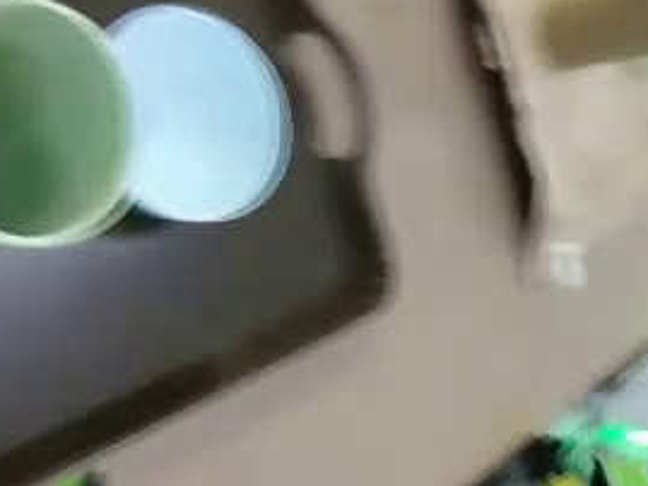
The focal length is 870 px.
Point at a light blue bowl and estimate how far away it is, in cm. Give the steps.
Pixel: (205, 92)
Endpoints: (193, 11), (216, 219)
Size in the image = sqrt((216 - 193)^2 + (219 - 11)^2) = 209 px
Real size ≈ 11.3 cm
Distance = focal length * real size / size in the image = 870 * 11.3 / 209 = 47.0 cm
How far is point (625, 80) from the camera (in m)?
0.854
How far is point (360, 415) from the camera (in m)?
0.580
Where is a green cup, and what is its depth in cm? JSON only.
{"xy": [3, 140], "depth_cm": 38.1}
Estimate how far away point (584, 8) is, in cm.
71.1
